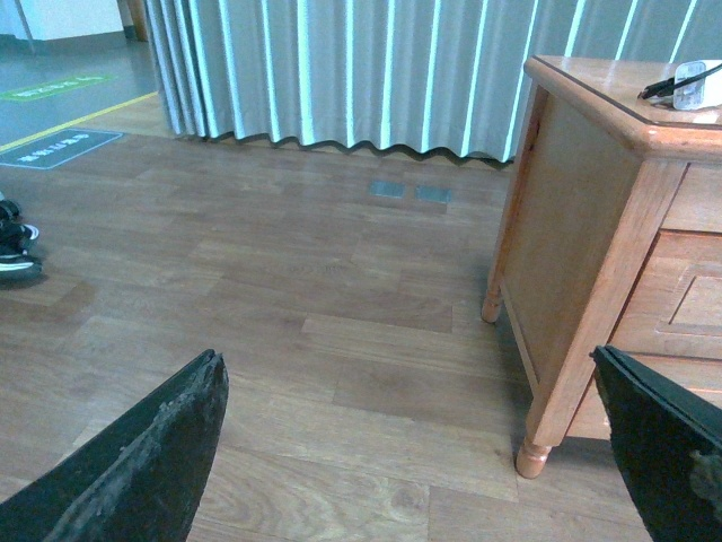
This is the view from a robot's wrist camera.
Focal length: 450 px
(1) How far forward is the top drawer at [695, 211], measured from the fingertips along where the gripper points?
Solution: 30.4 cm
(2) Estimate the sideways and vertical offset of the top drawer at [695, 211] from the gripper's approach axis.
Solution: Right 29.8 cm; down 8.6 cm
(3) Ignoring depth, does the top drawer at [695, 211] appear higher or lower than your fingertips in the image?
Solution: Higher
